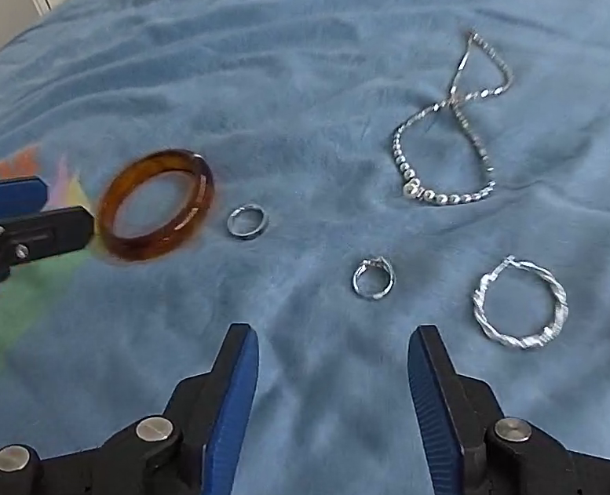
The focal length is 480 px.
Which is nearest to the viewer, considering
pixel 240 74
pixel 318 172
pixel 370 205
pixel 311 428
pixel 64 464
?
pixel 64 464

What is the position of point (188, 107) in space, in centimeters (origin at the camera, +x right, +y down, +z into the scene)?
(-7.9, -9.2, 30.8)

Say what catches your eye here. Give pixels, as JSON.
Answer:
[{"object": "twisted silver bangle", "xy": [520, 302]}, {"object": "silver necklace", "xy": [448, 141]}, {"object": "amber bangle", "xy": [157, 205]}]

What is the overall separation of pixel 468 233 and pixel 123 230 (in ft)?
0.607

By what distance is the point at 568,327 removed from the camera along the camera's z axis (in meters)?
0.173

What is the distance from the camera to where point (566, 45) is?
11.04 inches

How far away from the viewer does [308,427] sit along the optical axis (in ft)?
0.594

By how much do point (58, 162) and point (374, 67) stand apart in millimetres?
233

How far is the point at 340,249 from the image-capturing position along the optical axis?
0.224 metres

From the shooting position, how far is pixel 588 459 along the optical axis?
0.070 meters

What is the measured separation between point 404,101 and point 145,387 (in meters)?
0.209

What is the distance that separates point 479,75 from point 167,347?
237mm

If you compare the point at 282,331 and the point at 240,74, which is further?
the point at 240,74

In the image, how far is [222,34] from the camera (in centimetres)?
36.2

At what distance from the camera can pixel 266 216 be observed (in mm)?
245

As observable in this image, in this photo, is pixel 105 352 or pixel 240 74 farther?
pixel 240 74

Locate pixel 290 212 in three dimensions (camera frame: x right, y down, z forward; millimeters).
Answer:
(-8, -18, 243)

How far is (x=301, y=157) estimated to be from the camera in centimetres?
26.2
